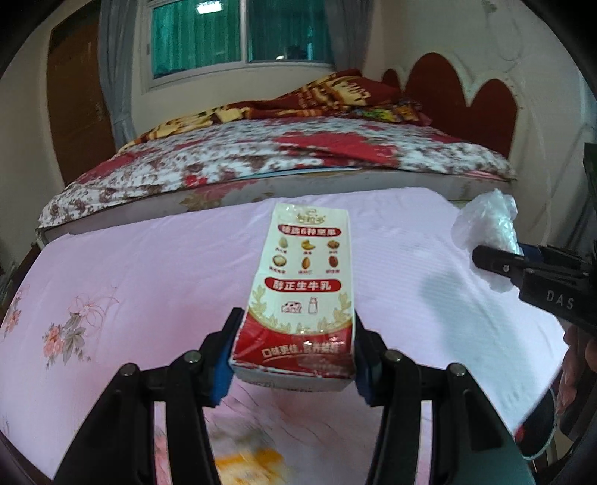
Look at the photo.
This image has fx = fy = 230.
Prompt: Can you tell me whether the spot at pixel (117, 244) or the spot at pixel (228, 129) is closer to the camera?
Response: Going with the spot at pixel (117, 244).

Prompt: How much more distant than the spot at pixel (259, 143) is the spot at pixel (224, 112)? [cm]
Response: The spot at pixel (224, 112) is farther by 56.9 centimeters.

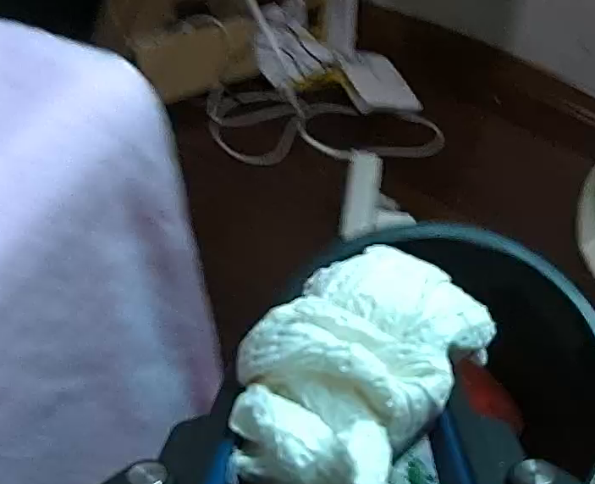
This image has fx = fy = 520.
Prompt: Can you tell me whether the spot at pixel (184, 371) or the spot at pixel (85, 339) is closer to the camera?
Response: Going with the spot at pixel (85, 339).

Prompt: How much more distant than the spot at pixel (220, 210) is the spot at pixel (134, 27)? [cm]
Response: The spot at pixel (134, 27) is farther by 22.2 centimeters.

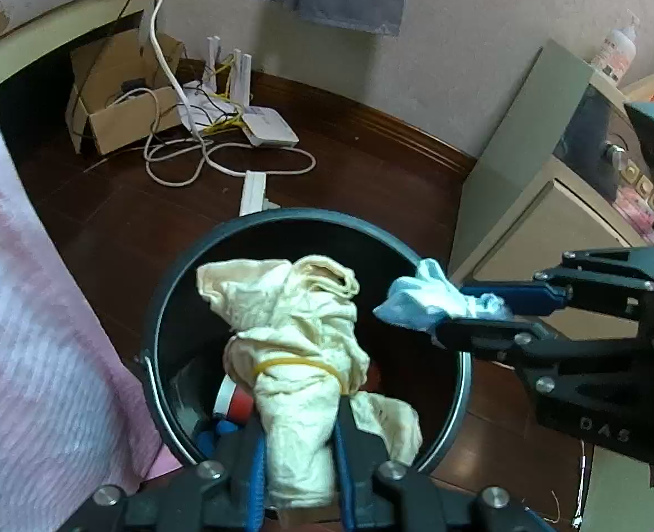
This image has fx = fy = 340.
Prompt: Can you tell me whether the spot at pixel (239, 495) or the spot at pixel (236, 439) is closer to the camera?
Response: Going with the spot at pixel (239, 495).

Prompt: How much more distant than the spot at pixel (123, 326) is the spot at pixel (284, 27)? [cm]
Response: The spot at pixel (284, 27) is farther by 24.5 centimeters.

